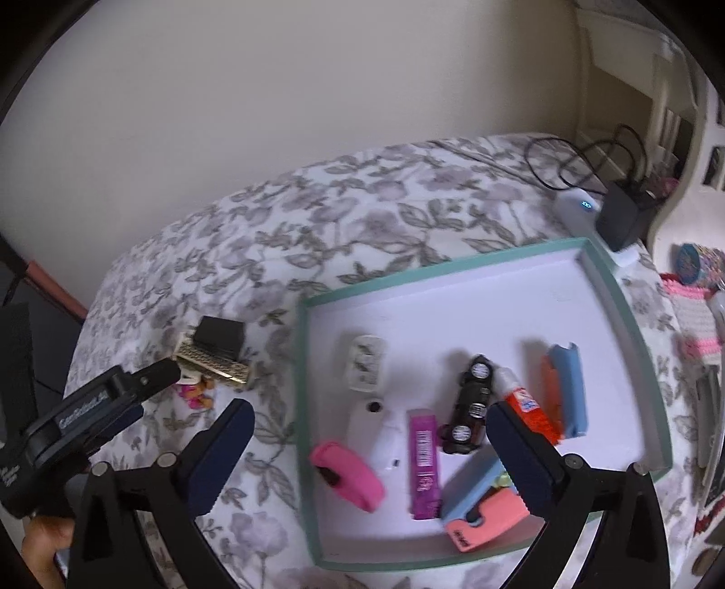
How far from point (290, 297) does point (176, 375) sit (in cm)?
16.1

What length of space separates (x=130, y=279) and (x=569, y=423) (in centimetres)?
80.6

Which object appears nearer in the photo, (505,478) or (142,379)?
(142,379)

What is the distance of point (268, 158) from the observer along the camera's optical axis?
1.440 feet

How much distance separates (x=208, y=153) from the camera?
1.371 feet

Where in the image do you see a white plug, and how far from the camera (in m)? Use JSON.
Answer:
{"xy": [365, 364], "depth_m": 0.191}

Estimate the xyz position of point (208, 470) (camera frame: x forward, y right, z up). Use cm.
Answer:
(6.8, -5.1, -4.8)

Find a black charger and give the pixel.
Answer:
(623, 217)

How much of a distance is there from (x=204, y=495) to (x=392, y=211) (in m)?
0.327

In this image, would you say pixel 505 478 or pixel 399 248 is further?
pixel 399 248

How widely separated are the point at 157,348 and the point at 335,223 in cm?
32.2

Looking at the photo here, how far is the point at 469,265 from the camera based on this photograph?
23.1cm

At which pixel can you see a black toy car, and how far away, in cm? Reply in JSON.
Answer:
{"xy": [471, 405], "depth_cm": 16.8}

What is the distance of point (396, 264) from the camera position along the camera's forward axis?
0.280 m

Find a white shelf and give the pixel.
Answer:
[705, 128]

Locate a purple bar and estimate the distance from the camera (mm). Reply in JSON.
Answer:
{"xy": [424, 457], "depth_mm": 178}

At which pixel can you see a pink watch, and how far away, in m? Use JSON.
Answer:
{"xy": [347, 469], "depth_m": 0.148}

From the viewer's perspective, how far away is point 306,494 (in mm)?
192

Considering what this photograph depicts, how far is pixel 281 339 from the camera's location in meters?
0.277

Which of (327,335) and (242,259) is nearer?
(327,335)

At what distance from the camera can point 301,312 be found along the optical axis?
255 mm

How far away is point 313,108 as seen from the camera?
36.7cm

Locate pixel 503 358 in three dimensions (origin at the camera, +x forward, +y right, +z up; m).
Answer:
(0.205, 0.110, -0.031)
